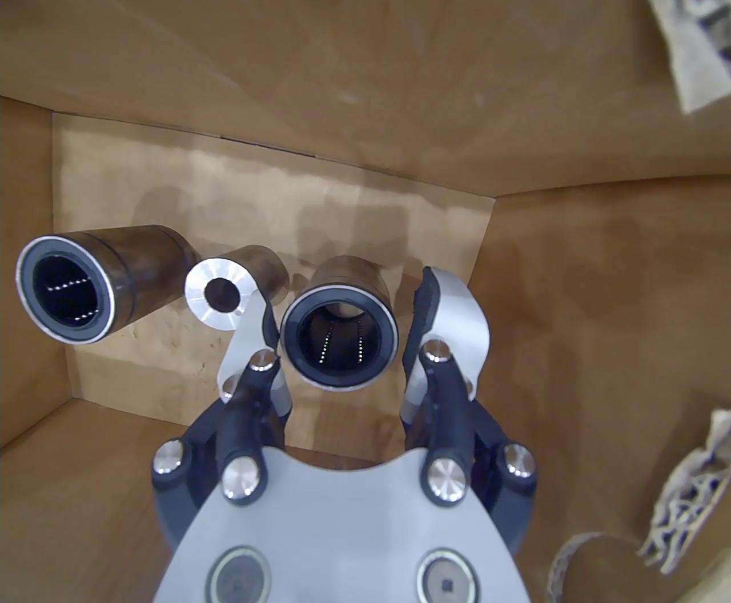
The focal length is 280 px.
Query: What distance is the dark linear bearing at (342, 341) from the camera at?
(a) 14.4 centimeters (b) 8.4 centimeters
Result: a
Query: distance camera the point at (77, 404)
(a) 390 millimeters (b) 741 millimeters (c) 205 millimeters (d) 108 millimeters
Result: c
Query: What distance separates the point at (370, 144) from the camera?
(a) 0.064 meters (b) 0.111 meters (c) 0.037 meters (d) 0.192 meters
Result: b
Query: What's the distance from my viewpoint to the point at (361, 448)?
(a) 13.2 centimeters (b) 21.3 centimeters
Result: b
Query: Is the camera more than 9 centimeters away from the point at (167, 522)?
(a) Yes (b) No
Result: b
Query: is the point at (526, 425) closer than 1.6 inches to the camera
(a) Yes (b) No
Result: b
